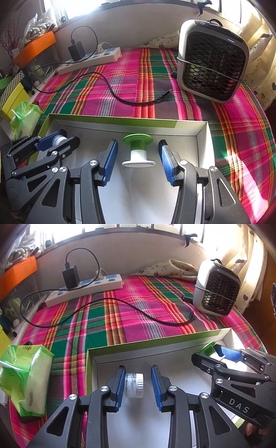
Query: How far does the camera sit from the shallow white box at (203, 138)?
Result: Roughly 106 millimeters.
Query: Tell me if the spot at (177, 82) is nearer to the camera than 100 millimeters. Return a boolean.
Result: False
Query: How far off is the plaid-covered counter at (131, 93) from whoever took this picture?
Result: Roughly 192 millimeters.
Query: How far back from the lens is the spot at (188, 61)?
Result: Roughly 130 millimeters.
